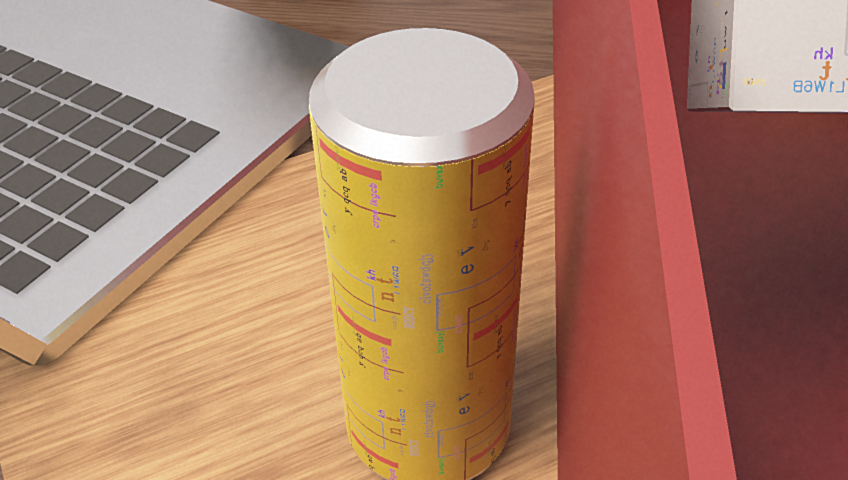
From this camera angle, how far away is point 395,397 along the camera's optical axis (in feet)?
0.878

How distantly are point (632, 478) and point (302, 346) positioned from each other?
0.691 feet

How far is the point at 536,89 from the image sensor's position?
0.458 m

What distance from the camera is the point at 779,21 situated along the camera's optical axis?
207 mm

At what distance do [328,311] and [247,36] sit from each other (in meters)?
0.179

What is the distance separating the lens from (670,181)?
142 millimetres

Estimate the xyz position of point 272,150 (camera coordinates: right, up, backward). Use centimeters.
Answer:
(-6.4, 3.8, -41.0)

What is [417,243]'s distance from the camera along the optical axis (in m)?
0.226

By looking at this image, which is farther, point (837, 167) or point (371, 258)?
point (837, 167)

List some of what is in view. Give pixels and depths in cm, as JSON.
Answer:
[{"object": "can", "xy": [424, 244], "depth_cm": 22.6}]

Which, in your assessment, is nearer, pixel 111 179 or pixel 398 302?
pixel 398 302

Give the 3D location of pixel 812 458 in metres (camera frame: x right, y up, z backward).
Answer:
(0.121, -0.068, -0.303)

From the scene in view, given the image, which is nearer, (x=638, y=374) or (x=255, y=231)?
(x=638, y=374)

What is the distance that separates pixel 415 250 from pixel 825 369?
17.5cm

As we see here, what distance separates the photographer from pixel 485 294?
0.245 m

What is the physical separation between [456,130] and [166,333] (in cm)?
17.9

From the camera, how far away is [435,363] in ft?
0.839

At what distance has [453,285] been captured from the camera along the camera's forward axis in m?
0.237
